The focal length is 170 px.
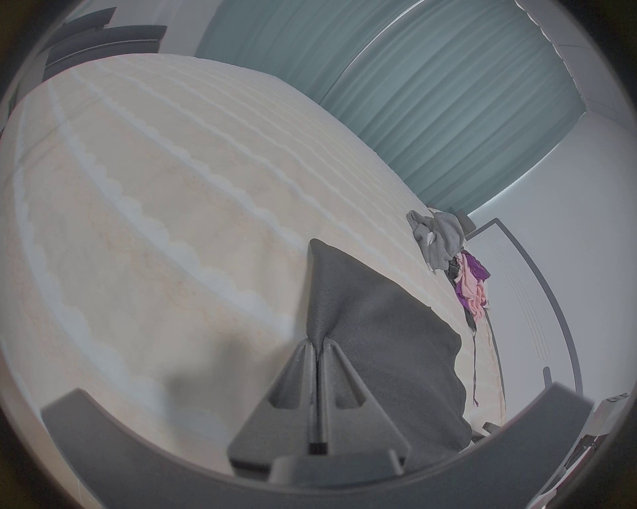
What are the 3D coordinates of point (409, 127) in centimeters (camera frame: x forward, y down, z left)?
(107.2, -101.9, -72.9)

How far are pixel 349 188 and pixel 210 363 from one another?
329mm

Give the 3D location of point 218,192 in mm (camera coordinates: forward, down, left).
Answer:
(135, -56, 89)

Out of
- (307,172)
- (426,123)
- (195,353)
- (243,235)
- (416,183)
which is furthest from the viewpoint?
(416,183)

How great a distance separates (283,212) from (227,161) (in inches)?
3.40

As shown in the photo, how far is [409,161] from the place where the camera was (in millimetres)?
1253

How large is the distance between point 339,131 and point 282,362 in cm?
84.0

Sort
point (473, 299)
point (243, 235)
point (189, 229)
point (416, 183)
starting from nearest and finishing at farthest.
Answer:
point (189, 229)
point (243, 235)
point (473, 299)
point (416, 183)

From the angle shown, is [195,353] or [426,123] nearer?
[195,353]

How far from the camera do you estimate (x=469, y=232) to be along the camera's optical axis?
3.878 feet

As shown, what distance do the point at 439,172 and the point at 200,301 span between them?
177.5 cm

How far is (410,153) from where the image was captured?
1.212 m

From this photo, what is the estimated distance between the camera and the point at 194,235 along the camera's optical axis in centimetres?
10.6

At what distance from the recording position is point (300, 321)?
0.122 m

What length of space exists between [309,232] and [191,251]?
0.368ft

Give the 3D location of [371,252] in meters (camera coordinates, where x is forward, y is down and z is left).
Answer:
(0.240, -0.004, -0.077)

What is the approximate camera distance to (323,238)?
18.9 centimetres

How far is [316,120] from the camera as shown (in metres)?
0.526

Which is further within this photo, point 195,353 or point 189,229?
point 189,229

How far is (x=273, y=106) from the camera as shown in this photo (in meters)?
0.350

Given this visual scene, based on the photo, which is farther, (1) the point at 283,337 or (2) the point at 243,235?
(2) the point at 243,235

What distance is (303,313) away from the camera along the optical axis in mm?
127

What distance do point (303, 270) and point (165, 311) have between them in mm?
107
